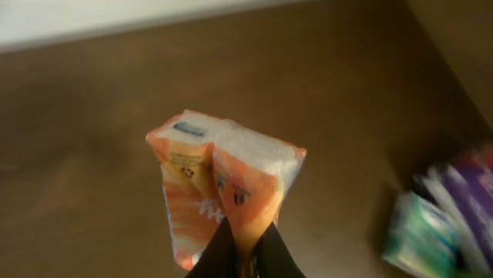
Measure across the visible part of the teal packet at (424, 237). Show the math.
Physical size ≈ 8.1 cm
Opposite edges: (387, 228), (458, 245)
Size in pixels = √((458 − 387)² + (245 − 228)²) = 73 px
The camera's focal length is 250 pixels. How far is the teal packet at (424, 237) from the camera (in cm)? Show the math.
Distance = focal length × physical size ÷ size in pixels = 250 × 8.1 ÷ 73 = 27.7 cm
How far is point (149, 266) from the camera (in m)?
0.200
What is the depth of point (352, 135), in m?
0.301
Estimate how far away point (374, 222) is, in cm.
27.0
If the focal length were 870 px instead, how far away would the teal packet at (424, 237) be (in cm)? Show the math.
Distance = focal length × physical size ÷ size in pixels = 870 × 8.1 ÷ 73 = 96.5 cm
